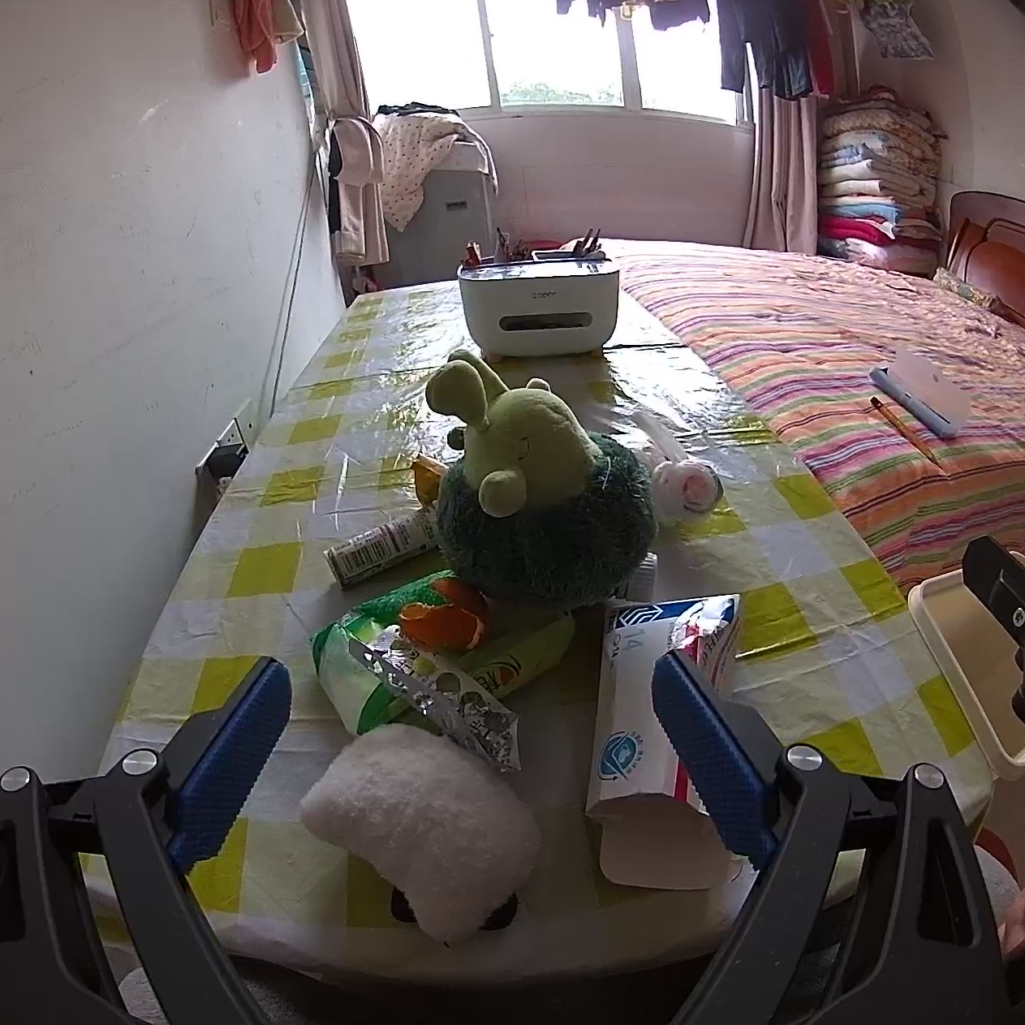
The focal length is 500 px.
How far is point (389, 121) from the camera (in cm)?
159.6
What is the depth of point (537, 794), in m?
0.216
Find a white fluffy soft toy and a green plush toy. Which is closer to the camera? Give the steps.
White fluffy soft toy: pixel (406, 799), depth: about 17.3 cm
Green plush toy: pixel (545, 506), depth: about 21.3 cm
Comparison: 17.3 < 21.3
Closer: white fluffy soft toy
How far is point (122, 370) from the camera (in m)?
0.543
